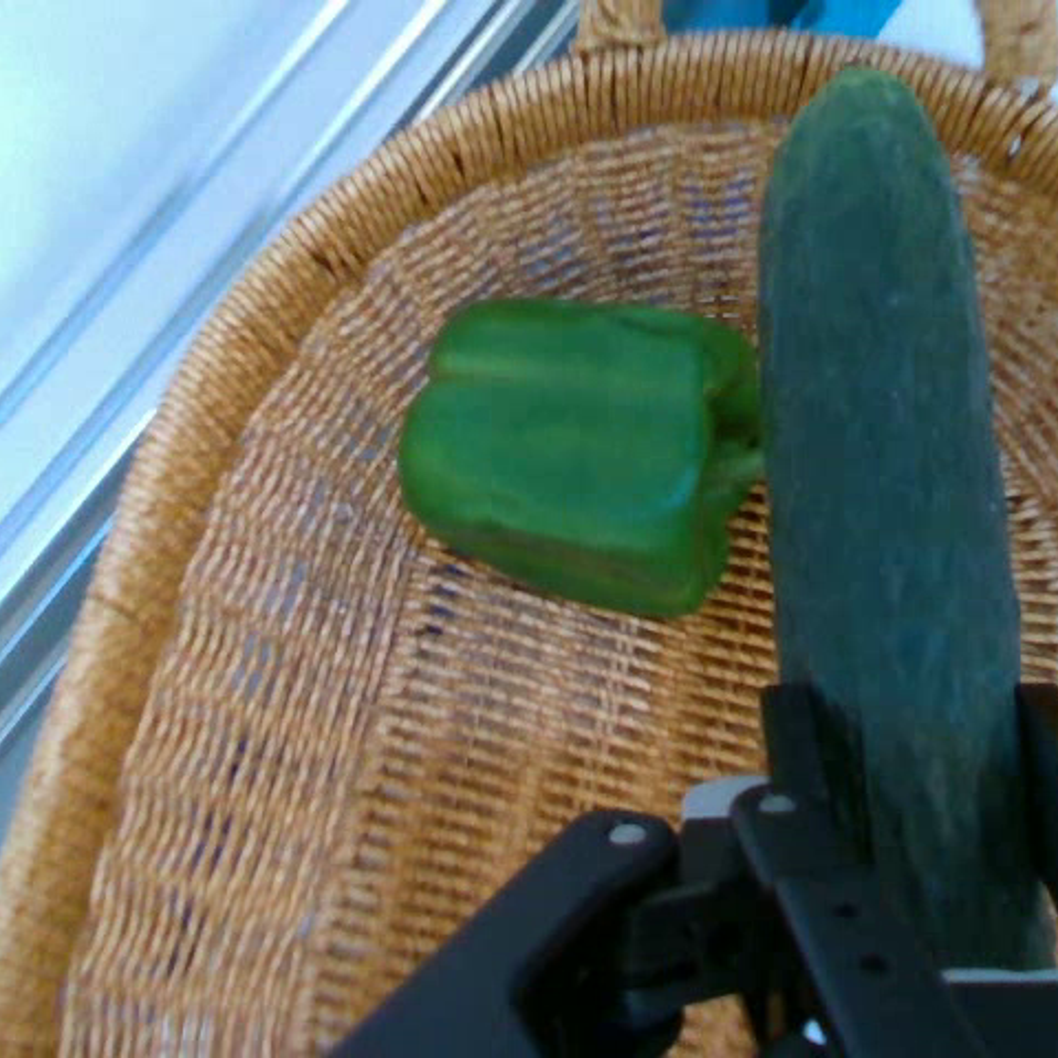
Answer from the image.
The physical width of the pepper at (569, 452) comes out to 8.4 cm.
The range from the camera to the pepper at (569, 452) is 29.7 cm.
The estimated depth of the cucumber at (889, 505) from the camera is 17.4 cm.
